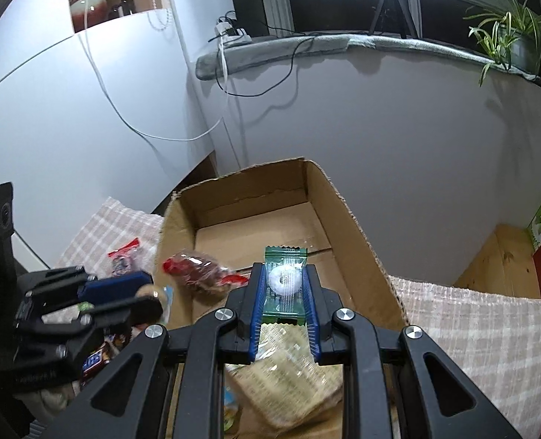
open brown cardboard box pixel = <353, 235>
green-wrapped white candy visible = YES
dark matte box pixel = not in the image
